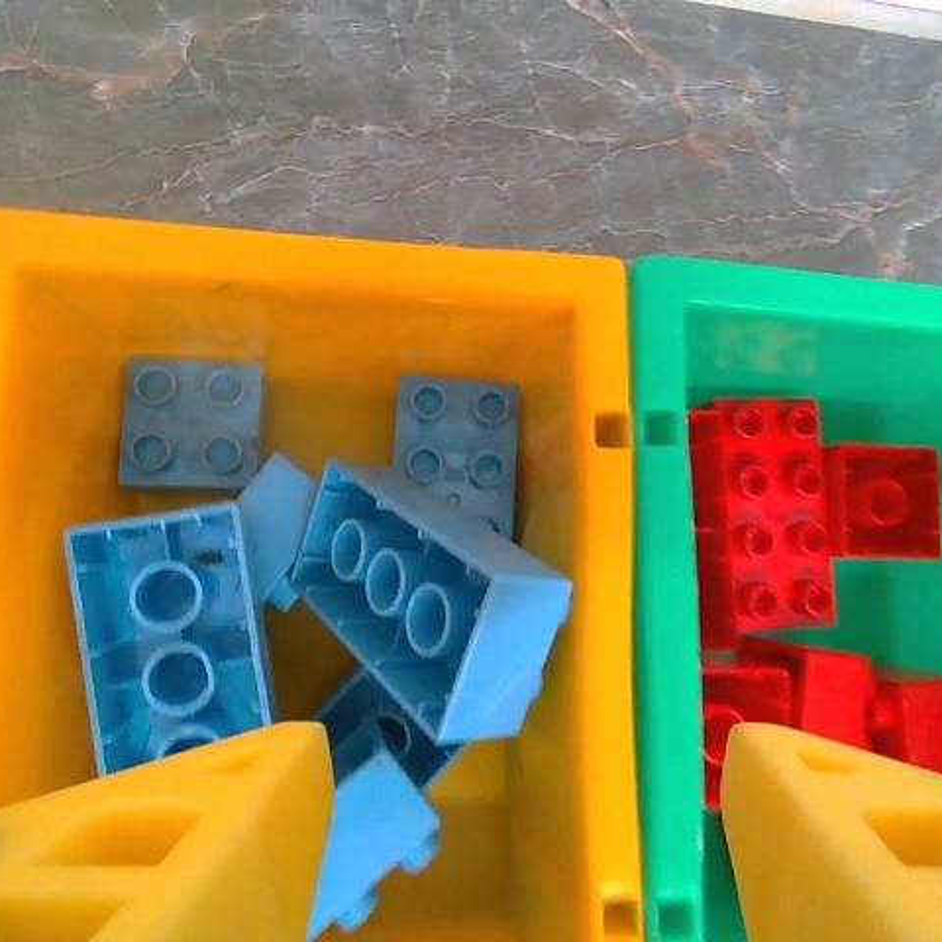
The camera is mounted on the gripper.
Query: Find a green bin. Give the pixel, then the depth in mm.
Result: (880, 299), 161 mm
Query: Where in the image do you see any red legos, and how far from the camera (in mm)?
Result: (762, 519), 208 mm
